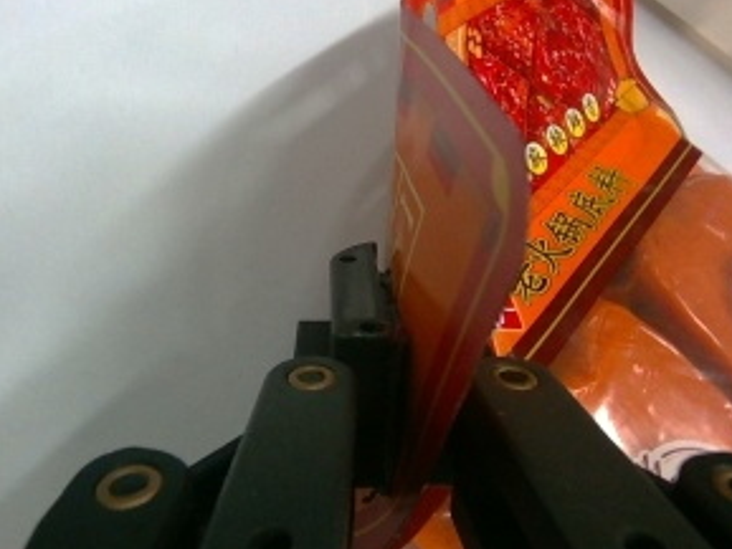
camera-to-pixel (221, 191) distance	12.4 centimeters
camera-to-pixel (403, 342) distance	8.2 centimeters
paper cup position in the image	No paper cup visible
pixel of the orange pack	(705, 312)
